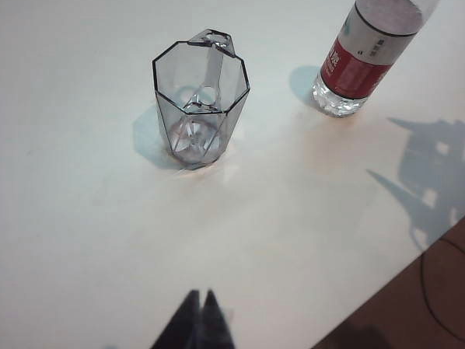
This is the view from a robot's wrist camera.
the mug at pixel (200,100) left-right relation to gripper - Left.
